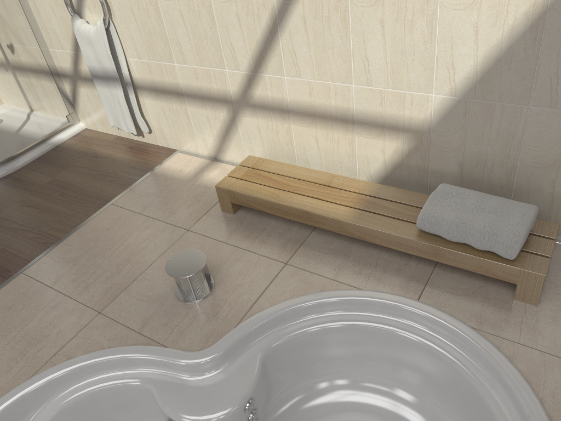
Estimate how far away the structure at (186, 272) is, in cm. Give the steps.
Endpoints: (180, 250), (201, 299)
Actual size ~ 19.6 cm
Apparent size = sqrt((201 - 180)**2 + (299 - 250)**2) = 53 px
Focal length ~ 490 px
Depth = focal length * actual size / apparent size = 490 * 19.6 / 53 = 181.2 cm
